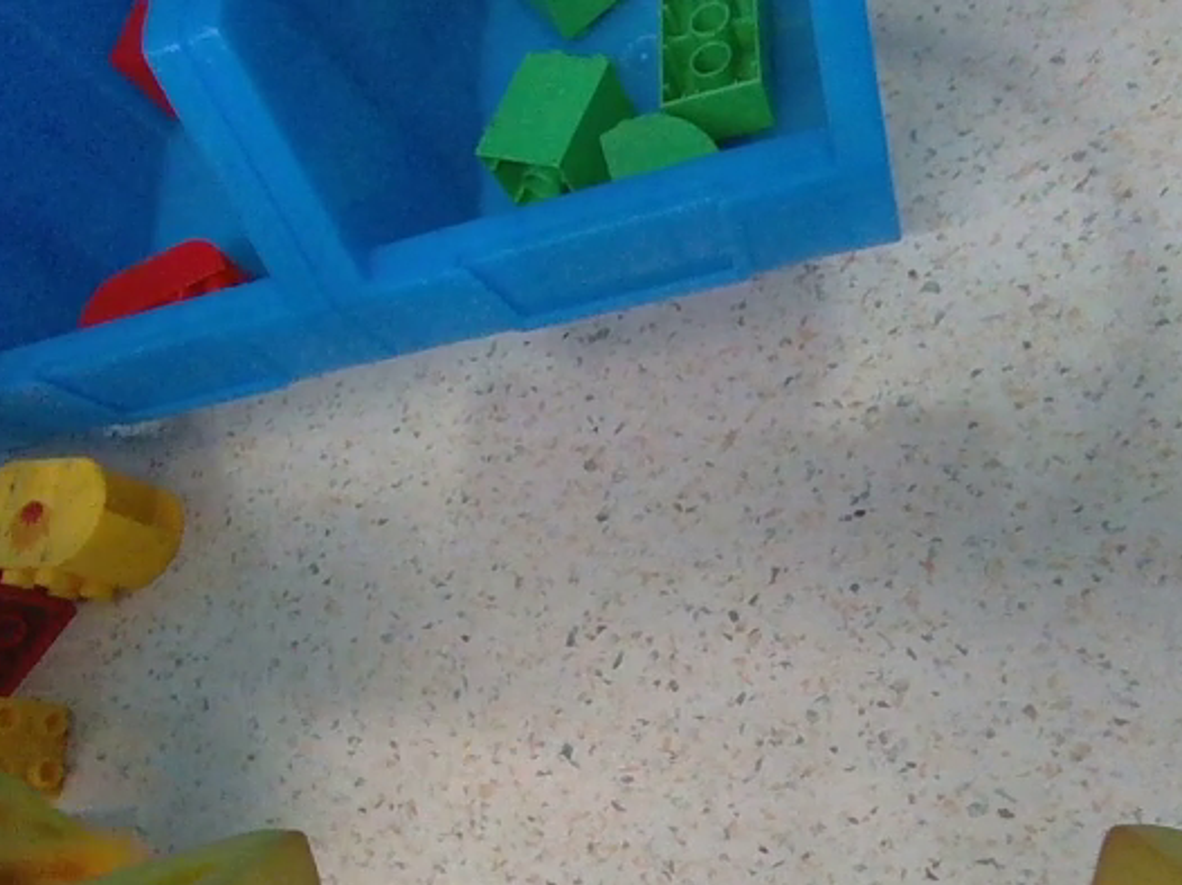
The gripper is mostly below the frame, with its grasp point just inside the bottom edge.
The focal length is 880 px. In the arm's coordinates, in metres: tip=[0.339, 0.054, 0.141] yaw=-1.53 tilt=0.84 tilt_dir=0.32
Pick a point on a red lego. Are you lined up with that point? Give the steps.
Red lego: pixel (189, 270)
Spot straight below the gripper: (862, 867)
Offset right in the picture ≈ -0.207 m
Offset up in the picture ≈ 0.190 m
Picture right, in the arm's axes = (cos(yaw), sin(yaw)) = (cos(-1.53), sin(-1.53)) = (0.041, -0.999)
Picture up, in the arm's axes = (-sin(yaw), cos(yaw)) = (0.999, 0.041)
Move = offset right × picture right + offset up × picture up = -0.207 × (0.041, -0.999) + 0.190 × (0.999, 0.041) = (0.181, 0.215) m
Goal = tip + move = (0.339, 0.054) + (0.181, 0.215) = (0.520, 0.269) m
Length of the move = √(0.181² + 0.215²) = 0.281 m
Lined up (within 0.02 m)? 0.281 ≥ 0.02, so no
